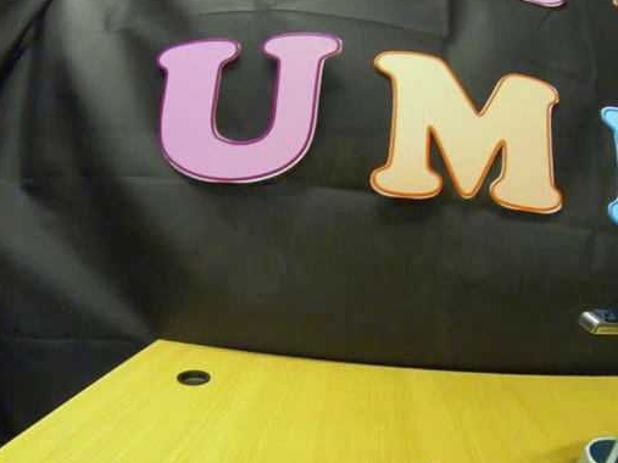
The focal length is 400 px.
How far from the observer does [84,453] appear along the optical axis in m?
0.297

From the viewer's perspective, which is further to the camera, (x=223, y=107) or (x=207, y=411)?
(x=223, y=107)

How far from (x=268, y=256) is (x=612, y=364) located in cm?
75.0

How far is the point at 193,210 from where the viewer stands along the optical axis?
0.624m

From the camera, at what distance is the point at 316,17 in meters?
0.613

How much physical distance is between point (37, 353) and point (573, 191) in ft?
3.478

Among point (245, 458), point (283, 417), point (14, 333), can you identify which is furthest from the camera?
point (14, 333)

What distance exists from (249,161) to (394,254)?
0.287m

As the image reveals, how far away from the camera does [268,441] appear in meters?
0.371

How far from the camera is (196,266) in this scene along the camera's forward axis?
636mm

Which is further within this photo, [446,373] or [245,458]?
[446,373]

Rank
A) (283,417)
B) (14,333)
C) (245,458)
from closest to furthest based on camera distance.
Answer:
(245,458), (283,417), (14,333)

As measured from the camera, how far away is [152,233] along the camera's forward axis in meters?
0.631

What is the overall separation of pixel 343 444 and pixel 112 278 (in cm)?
50.6

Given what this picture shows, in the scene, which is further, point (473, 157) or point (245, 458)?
point (473, 157)

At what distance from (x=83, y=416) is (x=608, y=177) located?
0.961 metres

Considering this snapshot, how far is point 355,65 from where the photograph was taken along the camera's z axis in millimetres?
602

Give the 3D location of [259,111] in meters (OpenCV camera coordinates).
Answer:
(-0.082, -0.227, 0.613)

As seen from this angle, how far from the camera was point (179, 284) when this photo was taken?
2.105 feet

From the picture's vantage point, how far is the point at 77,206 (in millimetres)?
620

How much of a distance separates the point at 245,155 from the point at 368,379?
17.66 inches

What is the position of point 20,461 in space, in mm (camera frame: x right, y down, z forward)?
(-312, 245, 253)

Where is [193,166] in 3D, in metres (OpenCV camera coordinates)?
(-0.188, -0.127, 0.616)
